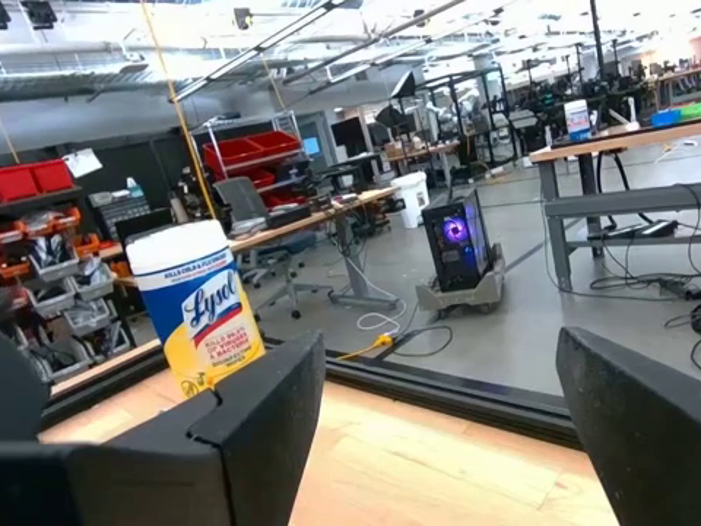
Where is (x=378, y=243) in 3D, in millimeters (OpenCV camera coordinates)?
(289, -191, 4634)

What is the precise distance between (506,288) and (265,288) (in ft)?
6.865

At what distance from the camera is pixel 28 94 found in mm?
4452

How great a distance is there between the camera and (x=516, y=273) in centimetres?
294.9

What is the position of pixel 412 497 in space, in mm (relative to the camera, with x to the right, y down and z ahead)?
(46, 170, 341)

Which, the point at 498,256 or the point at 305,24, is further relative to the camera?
the point at 305,24

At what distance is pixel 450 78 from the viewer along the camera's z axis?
4675 millimetres

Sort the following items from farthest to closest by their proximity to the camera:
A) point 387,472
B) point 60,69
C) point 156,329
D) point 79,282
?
point 60,69, point 79,282, point 156,329, point 387,472

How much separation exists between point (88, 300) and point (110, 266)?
0.238 metres

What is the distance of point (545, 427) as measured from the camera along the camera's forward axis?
35.4cm

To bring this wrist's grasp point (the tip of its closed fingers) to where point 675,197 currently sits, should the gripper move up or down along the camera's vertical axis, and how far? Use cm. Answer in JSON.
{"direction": "up", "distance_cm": 30.1}

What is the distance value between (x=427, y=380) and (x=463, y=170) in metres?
4.594

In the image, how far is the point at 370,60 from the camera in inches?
191.52

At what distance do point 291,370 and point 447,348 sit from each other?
228.1cm

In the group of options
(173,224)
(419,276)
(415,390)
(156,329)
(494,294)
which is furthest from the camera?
(419,276)

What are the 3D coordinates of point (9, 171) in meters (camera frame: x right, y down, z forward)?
(-1.305, -0.351, 1.951)

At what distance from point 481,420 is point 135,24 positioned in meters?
4.665

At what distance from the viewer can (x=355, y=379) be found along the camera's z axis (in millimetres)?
527

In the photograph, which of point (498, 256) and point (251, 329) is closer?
point (251, 329)

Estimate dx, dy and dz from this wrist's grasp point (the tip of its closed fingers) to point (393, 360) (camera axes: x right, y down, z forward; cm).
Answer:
(19.6, 45.7, 221.9)

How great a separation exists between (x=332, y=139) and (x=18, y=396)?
4.886 meters

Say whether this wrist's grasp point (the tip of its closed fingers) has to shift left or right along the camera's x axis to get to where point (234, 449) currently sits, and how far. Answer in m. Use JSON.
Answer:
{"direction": "left", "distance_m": 0.036}

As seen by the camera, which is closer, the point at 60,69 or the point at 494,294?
the point at 494,294

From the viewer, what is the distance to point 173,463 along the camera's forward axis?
5.0 cm

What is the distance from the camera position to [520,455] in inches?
13.67

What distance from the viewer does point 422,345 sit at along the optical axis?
2.393 meters

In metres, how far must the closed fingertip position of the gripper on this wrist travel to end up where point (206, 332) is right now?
0.467
